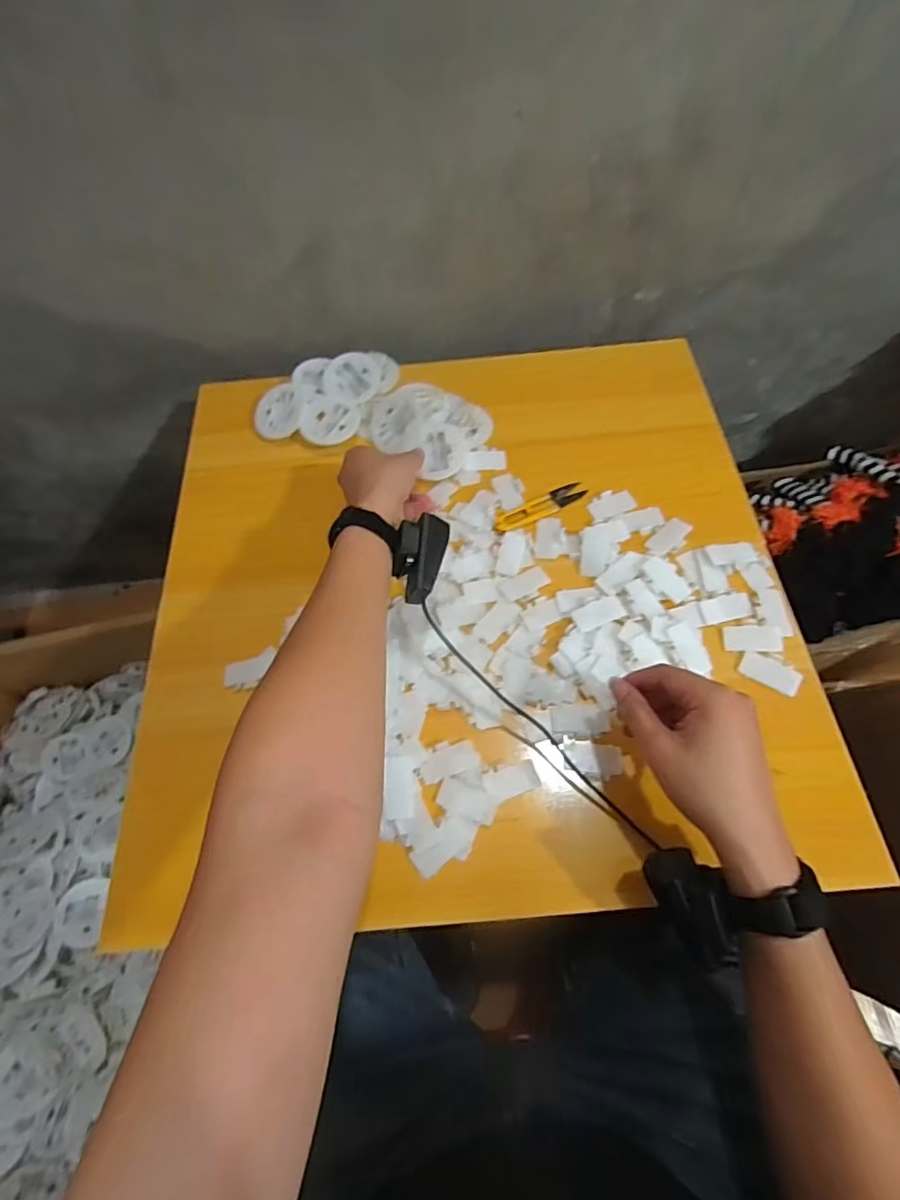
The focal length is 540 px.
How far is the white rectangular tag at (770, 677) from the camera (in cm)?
47.3
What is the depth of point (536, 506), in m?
0.559
